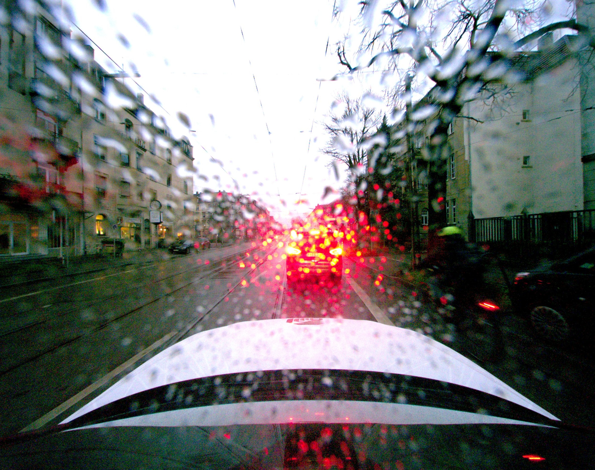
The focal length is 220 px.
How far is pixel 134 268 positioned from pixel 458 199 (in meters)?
24.2

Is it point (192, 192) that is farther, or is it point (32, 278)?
point (192, 192)

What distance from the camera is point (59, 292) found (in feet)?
22.3

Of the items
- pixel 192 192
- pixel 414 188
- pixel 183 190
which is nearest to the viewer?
pixel 414 188

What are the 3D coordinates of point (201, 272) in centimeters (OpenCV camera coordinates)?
(-426, 165, 950)

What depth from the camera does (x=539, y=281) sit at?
3206 mm

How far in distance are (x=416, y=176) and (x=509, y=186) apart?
17.0 meters

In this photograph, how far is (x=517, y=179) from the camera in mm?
18620

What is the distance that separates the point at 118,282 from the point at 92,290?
1.21 meters

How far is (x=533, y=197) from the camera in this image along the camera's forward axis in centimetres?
1873

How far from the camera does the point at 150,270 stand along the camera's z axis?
11.0 meters

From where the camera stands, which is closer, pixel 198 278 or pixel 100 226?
pixel 198 278

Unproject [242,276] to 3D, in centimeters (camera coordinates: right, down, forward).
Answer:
(-227, 161, 845)

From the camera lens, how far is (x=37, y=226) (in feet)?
50.3

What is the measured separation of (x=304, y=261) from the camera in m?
6.80

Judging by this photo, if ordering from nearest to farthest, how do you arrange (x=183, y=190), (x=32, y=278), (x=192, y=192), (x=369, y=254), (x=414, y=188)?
(x=414, y=188)
(x=32, y=278)
(x=369, y=254)
(x=183, y=190)
(x=192, y=192)

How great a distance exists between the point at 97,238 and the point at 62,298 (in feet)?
60.1

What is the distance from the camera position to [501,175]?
18.6m

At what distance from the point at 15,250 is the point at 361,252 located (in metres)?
22.9

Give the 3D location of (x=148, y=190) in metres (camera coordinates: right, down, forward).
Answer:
(-18.79, -5.23, 27.23)

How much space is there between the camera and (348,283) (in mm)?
6734

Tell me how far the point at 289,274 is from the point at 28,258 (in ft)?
60.8

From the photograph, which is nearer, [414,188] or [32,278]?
[414,188]
